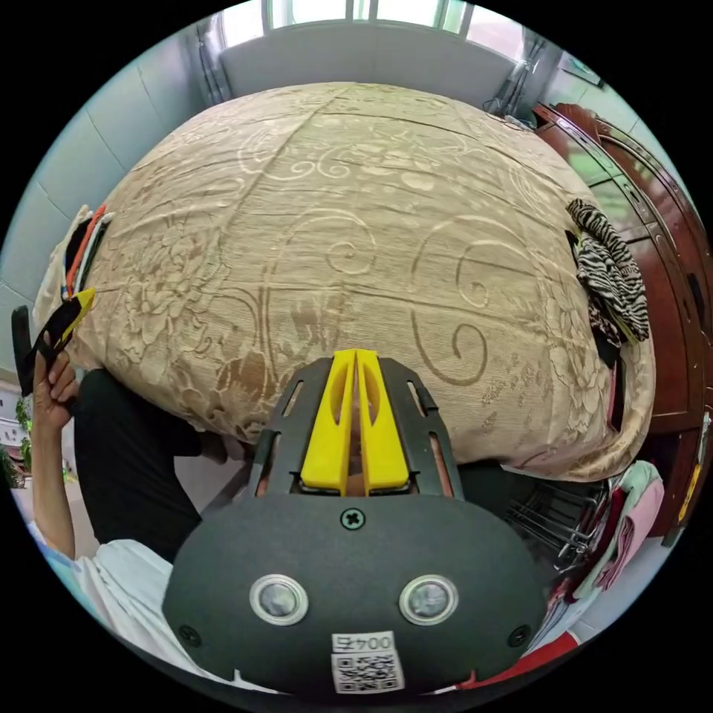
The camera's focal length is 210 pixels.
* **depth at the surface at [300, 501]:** 49 mm
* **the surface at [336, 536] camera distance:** 42 mm
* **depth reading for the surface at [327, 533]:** 43 mm
